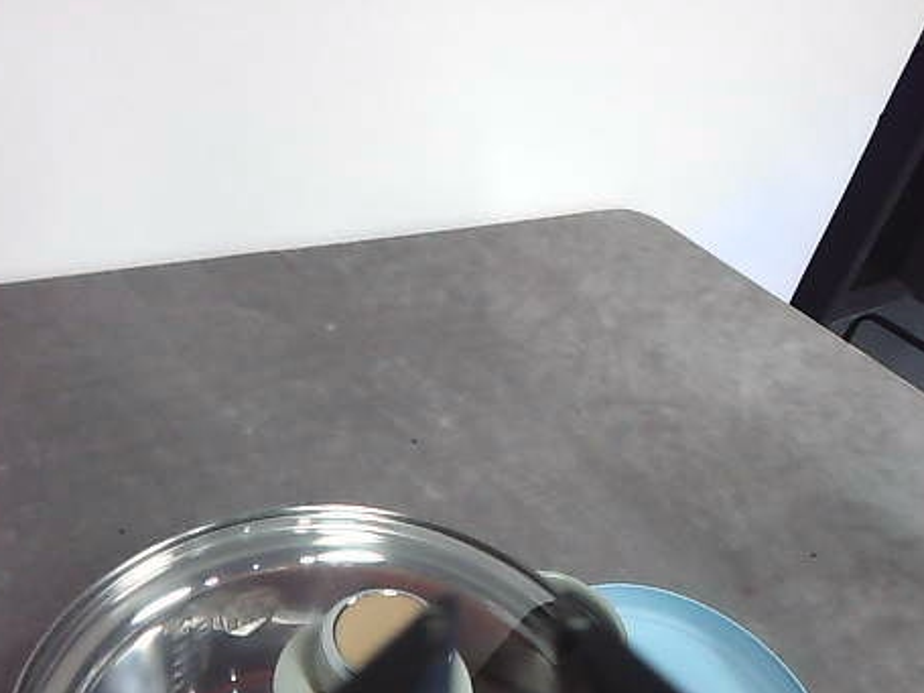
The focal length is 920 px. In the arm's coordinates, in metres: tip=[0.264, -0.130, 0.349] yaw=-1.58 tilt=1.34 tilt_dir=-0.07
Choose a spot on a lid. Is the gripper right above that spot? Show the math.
Lid: pixel (208, 651)
Going straight down, the gripper lands: below the picture
Gap right in the picture ≈ -0.081 m
Gap up in the picture ≈ 0.189 m
Picture right, in the arm's axes = (cos(yaw), sin(yaw)) = (cos(-1.58), sin(-1.58)) = (-0.009, -1.000)
Picture up, in the arm's axes = (-sin(yaw), cos(yaw)) = (1.000, -0.009)
Move = gap right × picture right + gap up × picture up = -0.081 × (-0.009, -1.000) + 0.189 × (1.000, -0.009) = (0.190, 0.079) m
New position = tip + move = (0.264, -0.130) + (0.190, 0.079) = (0.454, -0.051) m
Distance to move = √(0.190² + 0.079²) = 0.206 m
Lined up (within 0.02 m)? 0.206 ≥ 0.02, so no
